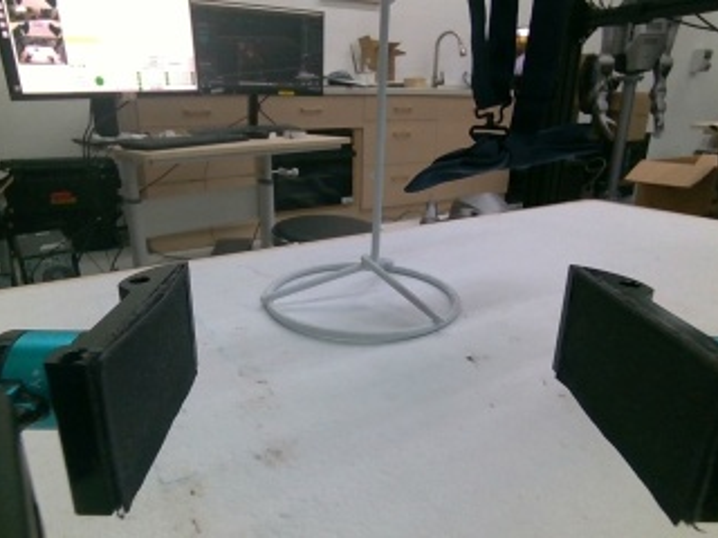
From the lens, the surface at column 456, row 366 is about 26.8 cm away.
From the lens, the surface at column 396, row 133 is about 273.9 cm away.
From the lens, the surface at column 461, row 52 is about 322.2 cm away.
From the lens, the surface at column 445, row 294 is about 37.1 cm away.
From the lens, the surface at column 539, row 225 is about 60.2 cm away.
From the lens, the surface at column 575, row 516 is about 17.2 cm away.
